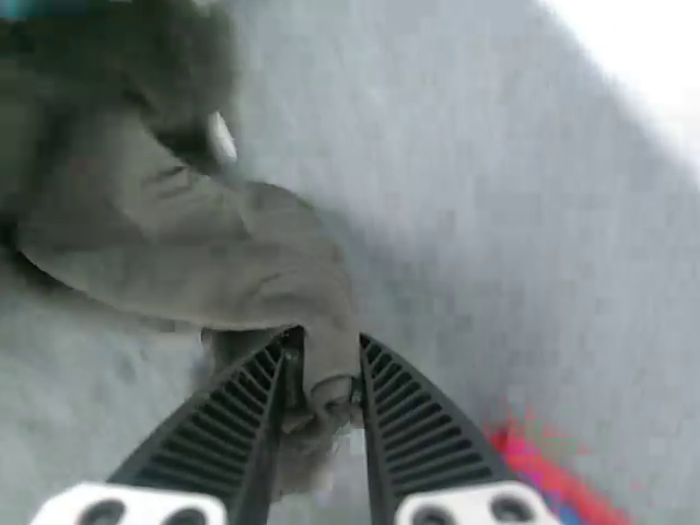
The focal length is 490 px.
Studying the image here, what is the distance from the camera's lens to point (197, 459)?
86mm

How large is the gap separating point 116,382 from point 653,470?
1.166ft

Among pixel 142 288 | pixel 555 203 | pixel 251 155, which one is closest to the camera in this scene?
pixel 142 288

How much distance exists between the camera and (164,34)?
0.837ft

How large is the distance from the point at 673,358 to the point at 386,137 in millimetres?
261

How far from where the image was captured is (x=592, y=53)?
36.1 cm

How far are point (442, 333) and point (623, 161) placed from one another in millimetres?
189

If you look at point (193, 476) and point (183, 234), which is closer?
point (193, 476)

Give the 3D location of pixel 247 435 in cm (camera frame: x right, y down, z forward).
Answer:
(-2.2, 3.3, 9.5)

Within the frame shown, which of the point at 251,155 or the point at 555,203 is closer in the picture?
the point at 251,155

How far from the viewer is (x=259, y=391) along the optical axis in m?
0.107

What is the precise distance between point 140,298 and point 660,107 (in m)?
0.379

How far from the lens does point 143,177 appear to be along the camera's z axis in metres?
0.237

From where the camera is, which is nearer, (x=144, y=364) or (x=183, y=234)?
(x=183, y=234)

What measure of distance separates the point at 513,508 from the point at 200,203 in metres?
0.203

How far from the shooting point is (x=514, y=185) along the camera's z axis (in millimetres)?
332

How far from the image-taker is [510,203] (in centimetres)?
33.0

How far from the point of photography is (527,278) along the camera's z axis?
32.9 cm

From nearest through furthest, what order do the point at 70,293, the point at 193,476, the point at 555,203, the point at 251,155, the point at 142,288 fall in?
the point at 193,476 → the point at 142,288 → the point at 70,293 → the point at 251,155 → the point at 555,203

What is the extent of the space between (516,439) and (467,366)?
0.183 ft

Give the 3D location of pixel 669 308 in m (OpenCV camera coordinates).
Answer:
(0.225, 0.033, 0.360)

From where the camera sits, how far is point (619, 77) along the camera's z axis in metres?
0.365

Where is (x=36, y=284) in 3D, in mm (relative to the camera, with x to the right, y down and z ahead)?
(-162, 11, 248)
